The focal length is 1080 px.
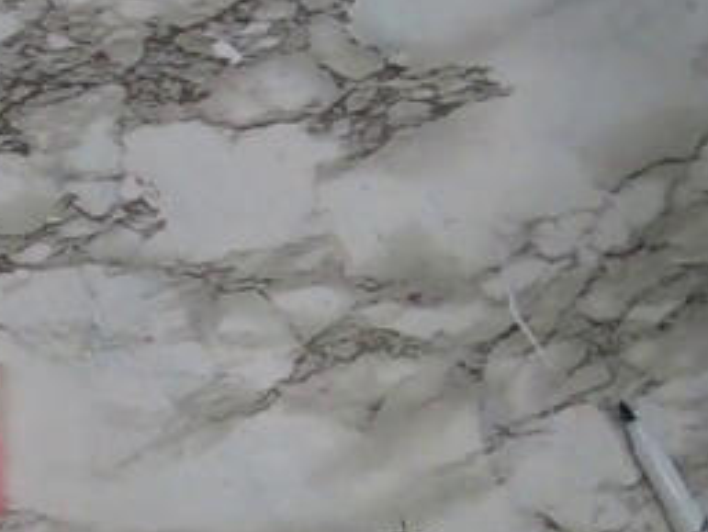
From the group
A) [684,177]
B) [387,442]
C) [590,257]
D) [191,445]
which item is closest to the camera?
[191,445]

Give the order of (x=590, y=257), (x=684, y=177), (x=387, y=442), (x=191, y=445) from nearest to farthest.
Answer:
(x=191, y=445) → (x=387, y=442) → (x=590, y=257) → (x=684, y=177)

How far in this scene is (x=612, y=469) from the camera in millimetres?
336

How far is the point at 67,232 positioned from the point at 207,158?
0.047m

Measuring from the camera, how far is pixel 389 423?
1.026ft

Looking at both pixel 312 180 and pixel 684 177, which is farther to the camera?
pixel 684 177

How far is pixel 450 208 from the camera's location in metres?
0.340

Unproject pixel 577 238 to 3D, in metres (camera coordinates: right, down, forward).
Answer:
(0.069, -0.008, 0.355)

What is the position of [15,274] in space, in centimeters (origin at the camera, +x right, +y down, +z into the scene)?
(-9.1, 0.2, 28.4)

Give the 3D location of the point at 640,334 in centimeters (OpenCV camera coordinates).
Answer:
(8.9, 2.3, 35.4)

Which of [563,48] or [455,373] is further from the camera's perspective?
[563,48]

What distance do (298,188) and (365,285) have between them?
0.112ft

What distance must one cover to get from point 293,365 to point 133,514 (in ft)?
0.205

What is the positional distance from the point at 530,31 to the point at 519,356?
0.353 ft

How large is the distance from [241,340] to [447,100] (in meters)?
0.104

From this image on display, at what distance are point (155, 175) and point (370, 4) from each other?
91 mm

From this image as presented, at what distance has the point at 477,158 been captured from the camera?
1.145 ft

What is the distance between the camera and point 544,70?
0.368m

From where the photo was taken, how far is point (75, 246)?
0.959ft

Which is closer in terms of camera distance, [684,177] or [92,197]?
[92,197]

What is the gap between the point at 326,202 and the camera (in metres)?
0.325

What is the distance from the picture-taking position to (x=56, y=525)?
269 mm

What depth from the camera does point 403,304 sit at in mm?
325
